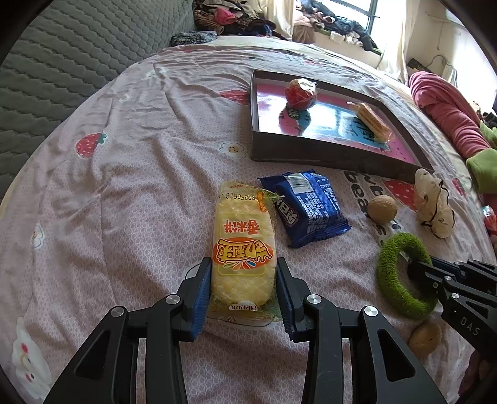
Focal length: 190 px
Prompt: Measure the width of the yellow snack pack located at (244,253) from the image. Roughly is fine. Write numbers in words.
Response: four centimetres

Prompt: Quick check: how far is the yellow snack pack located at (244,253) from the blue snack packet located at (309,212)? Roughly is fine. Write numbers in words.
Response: six centimetres

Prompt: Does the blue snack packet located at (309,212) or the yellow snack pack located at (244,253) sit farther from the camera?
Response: the blue snack packet

